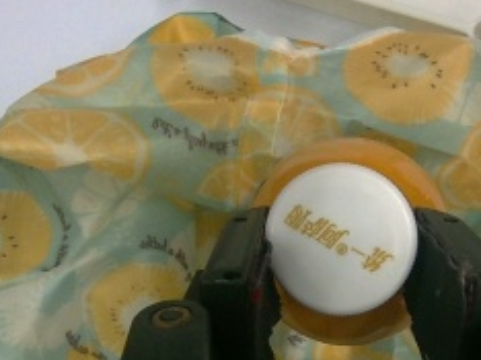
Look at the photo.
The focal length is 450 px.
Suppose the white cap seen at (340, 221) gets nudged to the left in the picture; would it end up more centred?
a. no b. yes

b

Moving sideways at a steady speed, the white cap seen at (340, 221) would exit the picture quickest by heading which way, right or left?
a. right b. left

a

